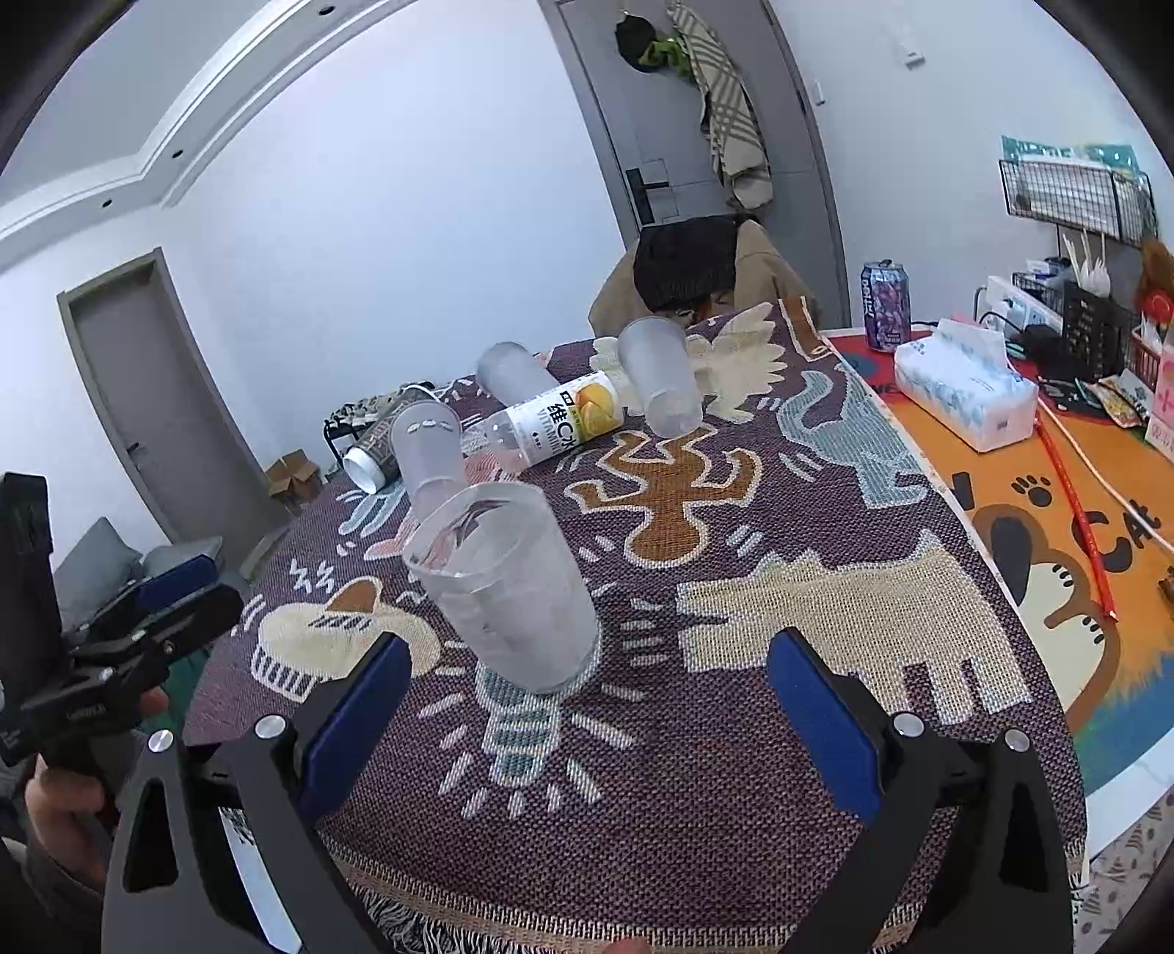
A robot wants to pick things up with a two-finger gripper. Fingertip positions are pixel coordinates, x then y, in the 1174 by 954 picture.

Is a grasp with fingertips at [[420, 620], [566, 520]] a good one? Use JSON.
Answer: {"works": true}

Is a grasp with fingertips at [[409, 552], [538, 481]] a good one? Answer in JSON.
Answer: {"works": false, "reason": "misses"}

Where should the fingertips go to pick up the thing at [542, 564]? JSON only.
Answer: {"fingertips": [[419, 615], [575, 527]]}

